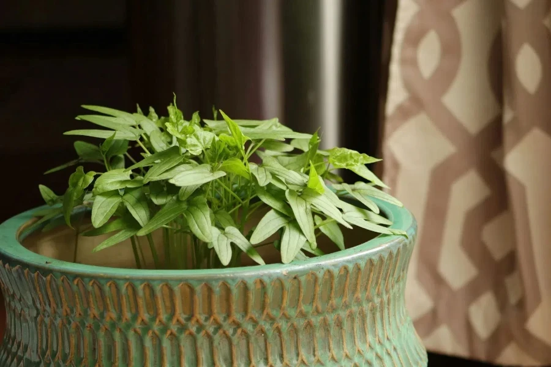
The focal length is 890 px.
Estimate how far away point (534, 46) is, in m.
0.871
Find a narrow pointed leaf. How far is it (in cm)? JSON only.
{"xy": [104, 134], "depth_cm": 63.7}
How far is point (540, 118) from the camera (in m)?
0.891
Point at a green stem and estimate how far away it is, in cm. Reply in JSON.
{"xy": [77, 235], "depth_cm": 69.0}
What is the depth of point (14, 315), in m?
0.612
